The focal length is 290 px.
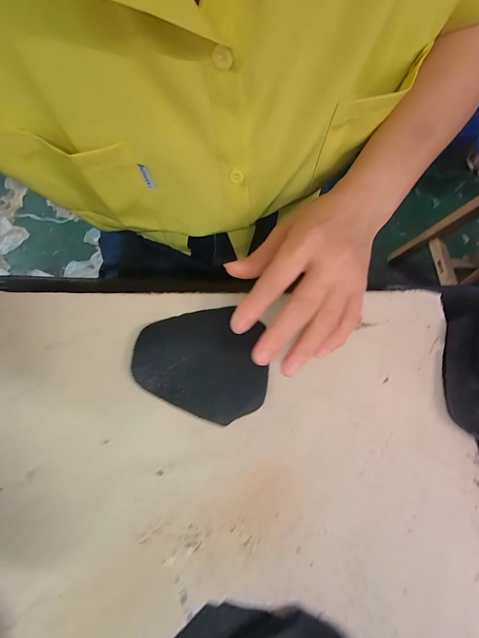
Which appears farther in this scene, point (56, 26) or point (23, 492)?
point (23, 492)

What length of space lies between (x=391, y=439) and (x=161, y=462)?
0.162 meters

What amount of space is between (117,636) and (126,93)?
330mm

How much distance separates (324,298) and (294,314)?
0.023 m

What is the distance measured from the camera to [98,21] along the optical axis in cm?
15.1

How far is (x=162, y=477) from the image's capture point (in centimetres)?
19.7

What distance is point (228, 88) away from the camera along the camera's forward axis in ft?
0.596

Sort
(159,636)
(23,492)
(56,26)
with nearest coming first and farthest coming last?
(56,26)
(159,636)
(23,492)

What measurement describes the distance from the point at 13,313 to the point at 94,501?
0.542 feet

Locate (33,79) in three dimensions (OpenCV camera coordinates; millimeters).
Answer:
(-125, -146, 173)

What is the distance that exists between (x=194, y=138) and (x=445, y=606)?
1.125 ft

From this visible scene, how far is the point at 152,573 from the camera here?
0.596 ft

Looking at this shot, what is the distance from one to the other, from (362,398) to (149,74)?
0.843ft

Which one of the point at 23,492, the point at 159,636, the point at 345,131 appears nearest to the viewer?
the point at 159,636

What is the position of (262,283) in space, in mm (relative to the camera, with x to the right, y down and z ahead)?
(16, -24, 198)

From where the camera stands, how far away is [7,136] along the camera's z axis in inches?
8.23

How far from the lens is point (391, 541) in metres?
0.187

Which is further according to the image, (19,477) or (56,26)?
(19,477)

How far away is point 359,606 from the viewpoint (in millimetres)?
176

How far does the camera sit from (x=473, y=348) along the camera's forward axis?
0.703 ft

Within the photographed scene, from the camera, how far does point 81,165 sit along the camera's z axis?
21.4 cm

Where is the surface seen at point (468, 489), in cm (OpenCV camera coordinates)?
(15.2, 11.3, 19.5)

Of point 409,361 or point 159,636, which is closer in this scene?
point 159,636
